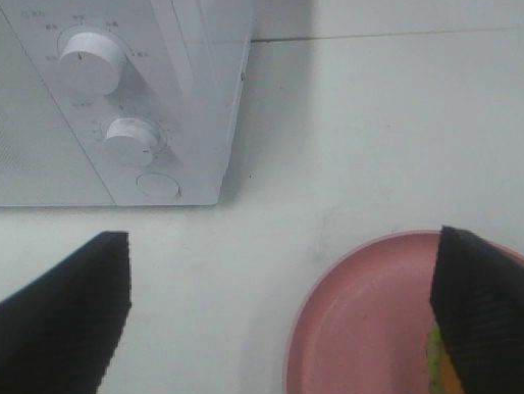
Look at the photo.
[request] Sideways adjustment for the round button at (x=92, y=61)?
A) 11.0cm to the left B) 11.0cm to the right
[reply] A
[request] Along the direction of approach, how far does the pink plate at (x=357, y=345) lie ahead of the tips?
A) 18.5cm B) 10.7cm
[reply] A
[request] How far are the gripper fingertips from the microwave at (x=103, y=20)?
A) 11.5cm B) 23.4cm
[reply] B
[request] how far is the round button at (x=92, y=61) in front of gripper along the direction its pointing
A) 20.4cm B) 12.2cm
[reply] A
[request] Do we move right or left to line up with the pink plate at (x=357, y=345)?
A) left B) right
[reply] B
